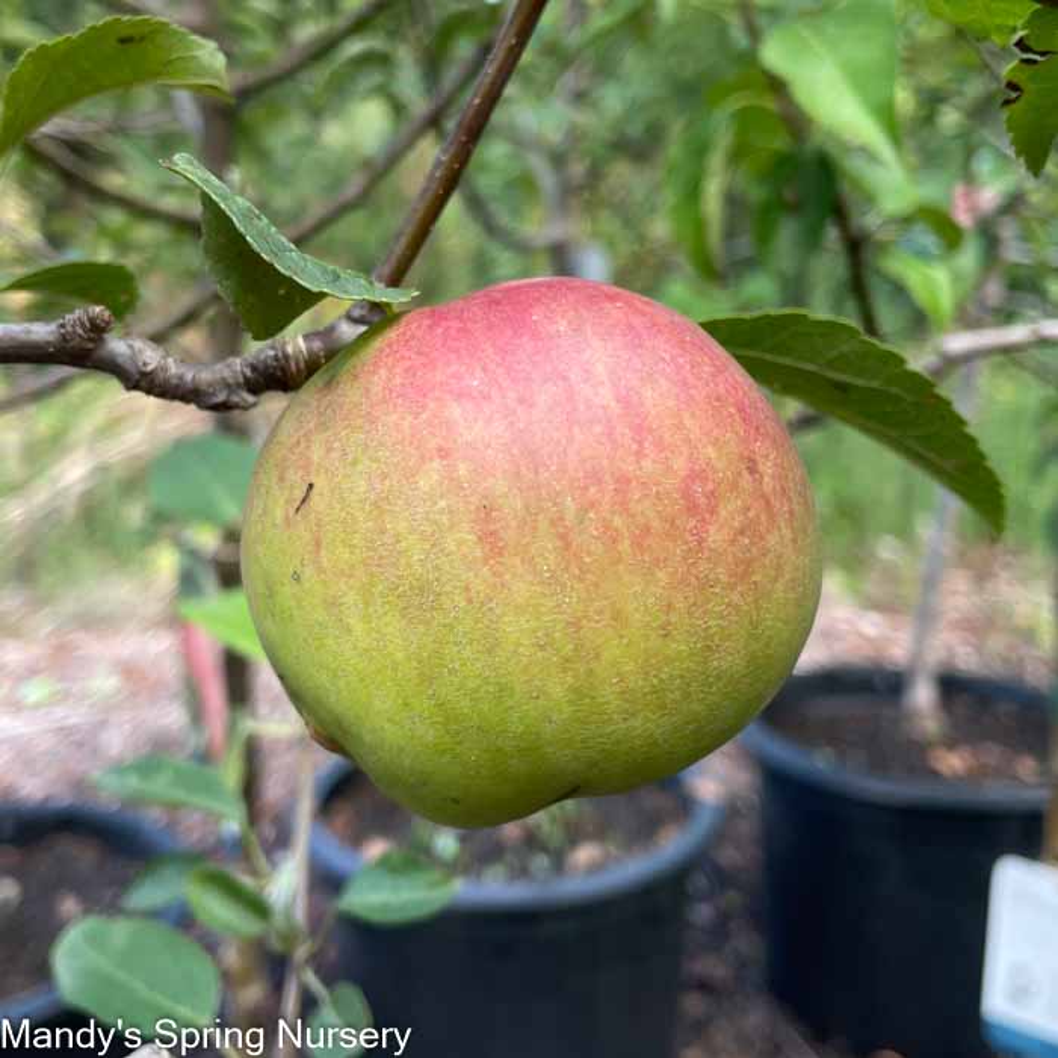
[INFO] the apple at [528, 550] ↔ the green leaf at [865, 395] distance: 61 millimetres
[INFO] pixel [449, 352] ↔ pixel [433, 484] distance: 19 millimetres
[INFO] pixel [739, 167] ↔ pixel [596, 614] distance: 173 millimetres
